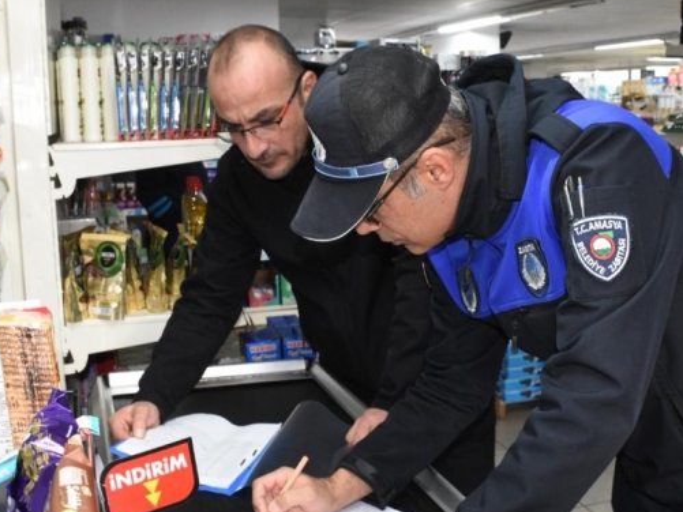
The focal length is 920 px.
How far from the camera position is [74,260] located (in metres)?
3.40

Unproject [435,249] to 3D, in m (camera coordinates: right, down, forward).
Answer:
(0.17, -0.01, 1.64)

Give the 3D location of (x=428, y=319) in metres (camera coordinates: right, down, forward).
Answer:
(0.19, 0.14, 2.00)

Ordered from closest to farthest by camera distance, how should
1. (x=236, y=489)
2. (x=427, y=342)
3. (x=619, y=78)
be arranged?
1. (x=236, y=489)
2. (x=427, y=342)
3. (x=619, y=78)

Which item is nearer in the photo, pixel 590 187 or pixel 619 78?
pixel 590 187

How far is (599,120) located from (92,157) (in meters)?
2.24

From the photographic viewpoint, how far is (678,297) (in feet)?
4.46

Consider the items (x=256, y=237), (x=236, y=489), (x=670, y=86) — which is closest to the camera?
(x=236, y=489)

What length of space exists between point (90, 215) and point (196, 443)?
7.47 ft

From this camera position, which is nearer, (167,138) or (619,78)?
(167,138)

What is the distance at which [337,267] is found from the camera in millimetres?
2362

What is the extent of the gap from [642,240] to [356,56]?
0.48 metres

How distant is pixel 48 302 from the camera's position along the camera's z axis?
3.20 m

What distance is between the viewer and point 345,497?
5.04 feet

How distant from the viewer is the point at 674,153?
1.34 meters

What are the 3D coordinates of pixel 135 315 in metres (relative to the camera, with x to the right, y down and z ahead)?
(-0.76, 0.22, 3.44)

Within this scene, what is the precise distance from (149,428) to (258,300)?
5.68 ft

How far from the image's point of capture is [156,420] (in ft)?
6.54

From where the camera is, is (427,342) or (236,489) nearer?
(236,489)

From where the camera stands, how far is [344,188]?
1.33 meters

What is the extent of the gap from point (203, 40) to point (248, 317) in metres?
1.08

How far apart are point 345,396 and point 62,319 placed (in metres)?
1.44

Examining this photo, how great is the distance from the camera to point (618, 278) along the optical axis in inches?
46.2
